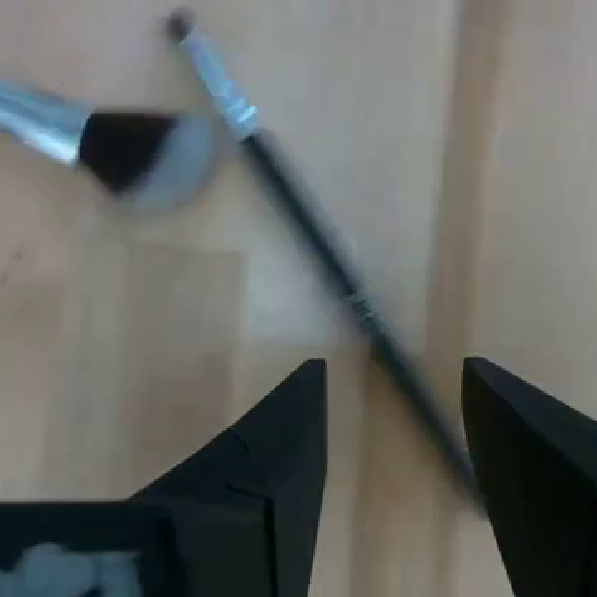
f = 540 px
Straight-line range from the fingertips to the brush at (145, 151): 8 centimeters.
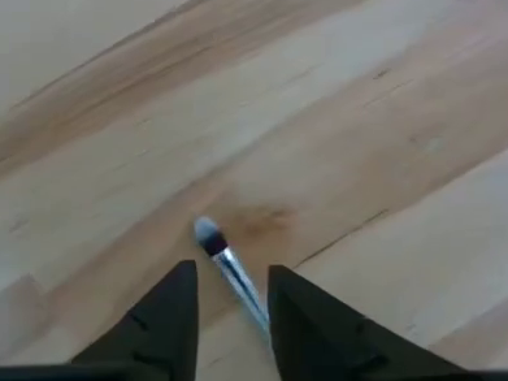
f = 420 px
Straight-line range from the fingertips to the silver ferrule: 2 centimeters.
